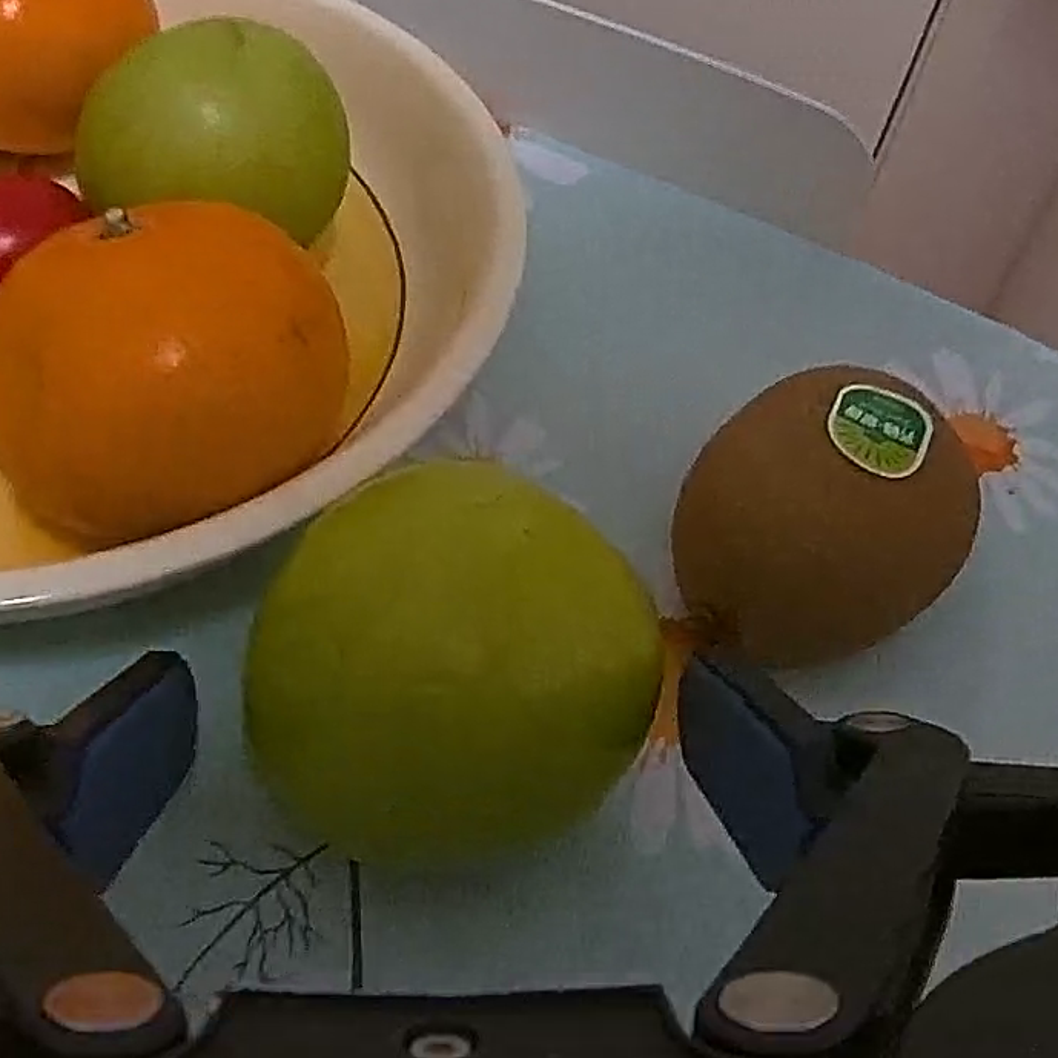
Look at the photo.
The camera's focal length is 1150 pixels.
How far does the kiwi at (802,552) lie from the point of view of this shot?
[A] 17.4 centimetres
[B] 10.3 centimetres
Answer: A
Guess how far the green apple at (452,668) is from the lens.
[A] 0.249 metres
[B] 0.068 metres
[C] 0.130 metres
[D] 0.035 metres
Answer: C
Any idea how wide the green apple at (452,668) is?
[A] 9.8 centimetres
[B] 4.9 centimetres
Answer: B
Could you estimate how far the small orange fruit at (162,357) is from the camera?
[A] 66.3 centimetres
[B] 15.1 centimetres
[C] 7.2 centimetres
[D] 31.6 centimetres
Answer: B
